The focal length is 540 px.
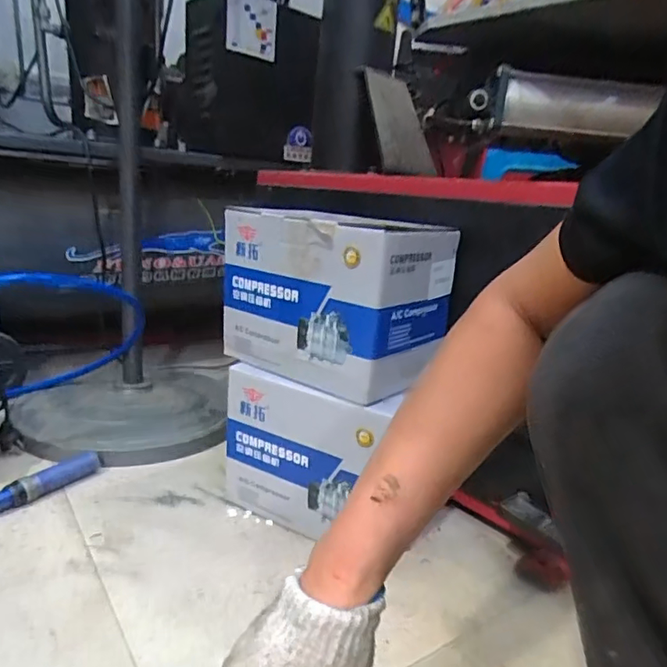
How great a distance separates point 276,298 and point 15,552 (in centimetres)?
46.4

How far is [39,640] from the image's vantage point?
21.69 inches

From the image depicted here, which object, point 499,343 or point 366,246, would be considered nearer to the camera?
point 499,343

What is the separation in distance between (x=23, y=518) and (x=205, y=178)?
2.544ft

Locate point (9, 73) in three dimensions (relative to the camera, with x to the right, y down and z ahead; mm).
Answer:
(-760, -611, 1311)

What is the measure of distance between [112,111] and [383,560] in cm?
105.5

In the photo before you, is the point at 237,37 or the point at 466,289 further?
the point at 237,37

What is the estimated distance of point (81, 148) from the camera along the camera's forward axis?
1.074 metres

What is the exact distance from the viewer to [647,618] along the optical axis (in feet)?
0.914

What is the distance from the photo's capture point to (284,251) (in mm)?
705

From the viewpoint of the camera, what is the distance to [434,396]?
0.375 m

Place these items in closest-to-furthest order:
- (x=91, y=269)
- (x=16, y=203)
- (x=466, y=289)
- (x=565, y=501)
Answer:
(x=565, y=501)
(x=466, y=289)
(x=16, y=203)
(x=91, y=269)

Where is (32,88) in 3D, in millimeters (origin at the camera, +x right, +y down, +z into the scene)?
(-727, -590, 1345)

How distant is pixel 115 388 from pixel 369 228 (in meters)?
0.678

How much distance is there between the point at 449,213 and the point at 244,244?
0.289 meters

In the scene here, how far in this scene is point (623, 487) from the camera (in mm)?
262

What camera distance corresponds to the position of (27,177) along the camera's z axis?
1.106 meters

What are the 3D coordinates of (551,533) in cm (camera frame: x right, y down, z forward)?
(27.2, 24.9, 65.6)

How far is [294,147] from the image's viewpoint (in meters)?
1.360

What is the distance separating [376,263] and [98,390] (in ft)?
2.228

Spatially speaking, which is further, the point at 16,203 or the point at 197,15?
the point at 197,15

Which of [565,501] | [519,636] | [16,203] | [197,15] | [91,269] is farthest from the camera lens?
[197,15]

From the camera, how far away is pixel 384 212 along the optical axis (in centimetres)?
82.2
